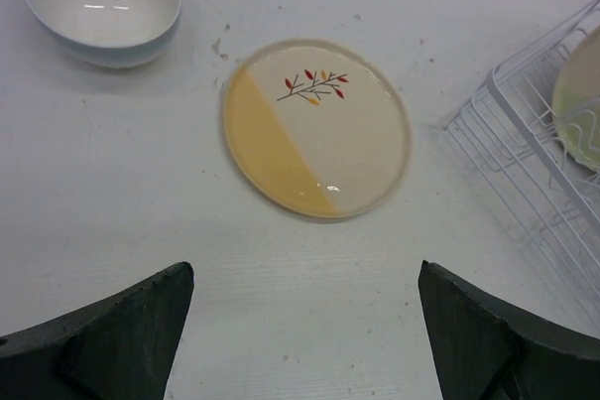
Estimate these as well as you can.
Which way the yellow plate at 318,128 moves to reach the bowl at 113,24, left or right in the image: left.
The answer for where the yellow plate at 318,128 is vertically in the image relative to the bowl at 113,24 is down.
